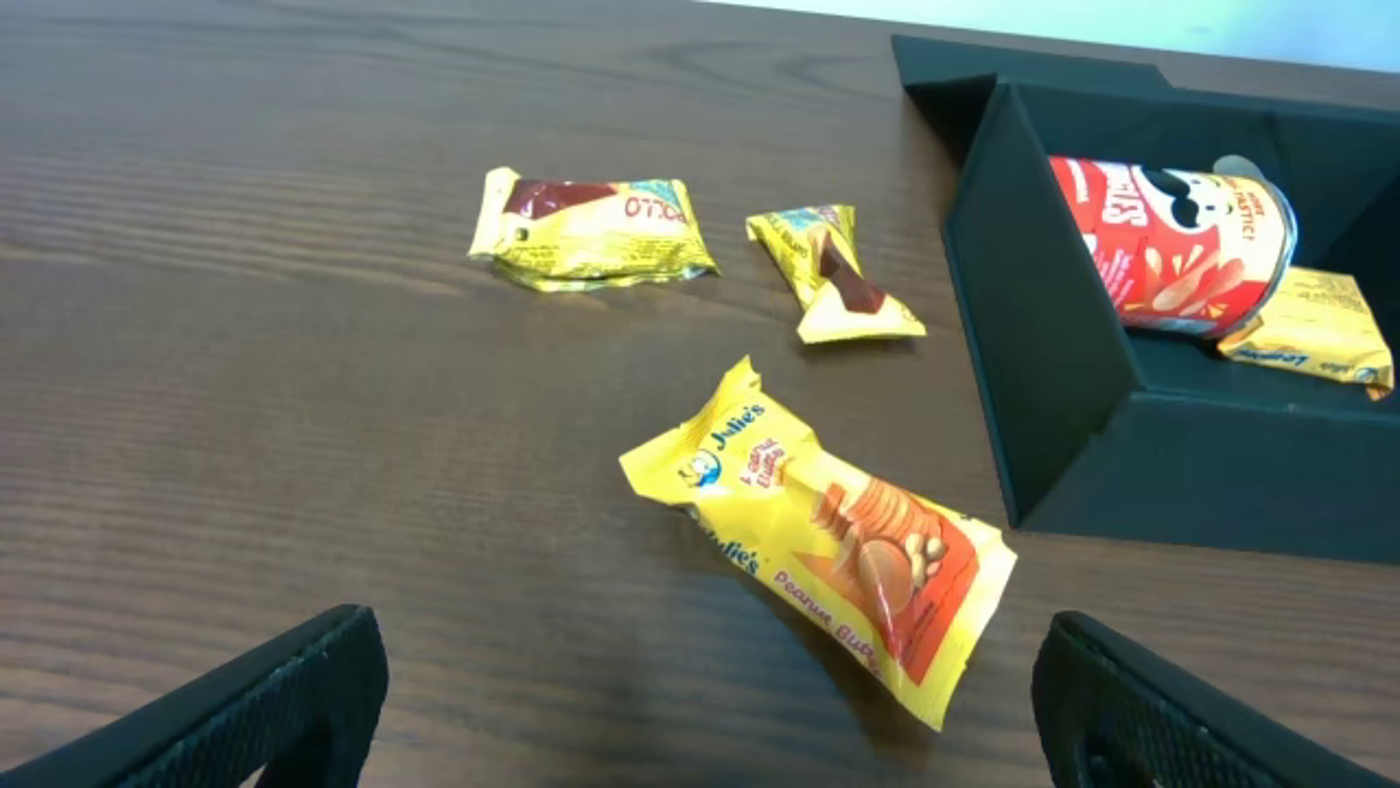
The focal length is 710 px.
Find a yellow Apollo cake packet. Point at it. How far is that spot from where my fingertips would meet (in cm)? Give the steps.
Where the fingertips would meet: pixel (698, 646), depth ≈ 9.5 cm
Yellow Apollo cake packet: pixel (576, 237), depth ≈ 30.0 cm
Forward = object depth - fingertip depth = 30.0 - 9.5 = 20.5 cm
Right of the fingertips ≈ -5.4 cm
Down from the fingertips ≈ -10.0 cm
Distance = sqrt(forward^2 + right^2 + down^2) = sqrt(20.5^2 + (-5.4)^2 + (-10.0)^2) = 23.4 cm
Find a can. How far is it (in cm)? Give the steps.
Location: (1188, 233)
Edge pixels: (1159, 329), (1176, 170)
Apparent size = sqrt((1176 - 1159)^2 + (329 - 170)^2) = 160 px
True size ≈ 6.4 cm
Depth = focal length * true size / apparent size = 710 * 6.4 / 160 = 28.4 cm
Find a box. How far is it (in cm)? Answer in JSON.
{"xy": [1169, 445], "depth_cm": 20.8}
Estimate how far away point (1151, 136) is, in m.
0.319
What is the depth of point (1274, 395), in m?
0.303
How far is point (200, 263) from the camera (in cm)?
31.2
